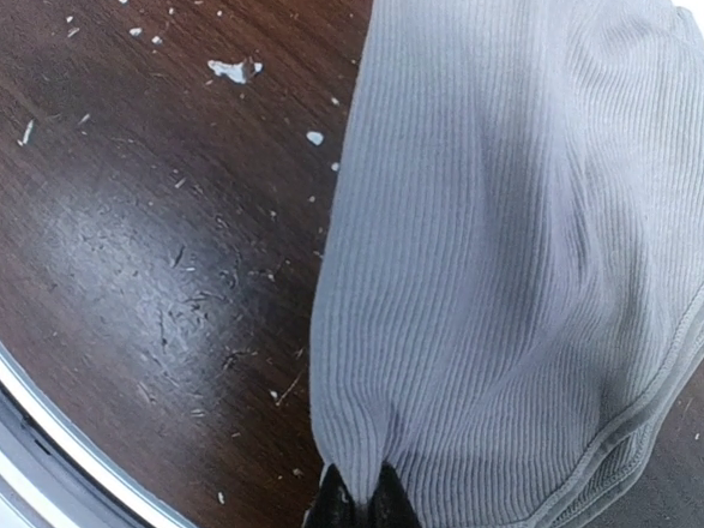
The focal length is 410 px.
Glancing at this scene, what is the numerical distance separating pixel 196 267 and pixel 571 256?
0.098 metres

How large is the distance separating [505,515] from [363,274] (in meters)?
0.084

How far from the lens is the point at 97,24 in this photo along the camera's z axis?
3.56 inches

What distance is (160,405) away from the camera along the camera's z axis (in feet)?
0.308

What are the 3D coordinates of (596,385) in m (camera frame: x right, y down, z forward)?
(0.072, 0.036, 0.102)

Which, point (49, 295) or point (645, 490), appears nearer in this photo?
point (49, 295)

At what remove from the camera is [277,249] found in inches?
3.82

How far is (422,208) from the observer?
3.86 inches

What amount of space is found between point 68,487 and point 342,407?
98 millimetres

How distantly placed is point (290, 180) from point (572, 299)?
0.081 meters

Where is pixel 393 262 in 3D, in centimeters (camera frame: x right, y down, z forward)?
(1.0, 0.0, 9.7)

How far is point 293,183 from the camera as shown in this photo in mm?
97

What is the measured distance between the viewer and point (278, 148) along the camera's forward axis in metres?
0.097

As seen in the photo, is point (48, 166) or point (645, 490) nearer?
point (48, 166)

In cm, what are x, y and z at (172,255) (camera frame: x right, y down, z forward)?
(-4.4, -0.2, 9.4)

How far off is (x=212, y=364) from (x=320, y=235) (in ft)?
0.137

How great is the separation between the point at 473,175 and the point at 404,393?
0.057 m

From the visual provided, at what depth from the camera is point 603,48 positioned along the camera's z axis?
0.337ft

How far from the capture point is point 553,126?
99mm

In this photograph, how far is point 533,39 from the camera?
98 mm
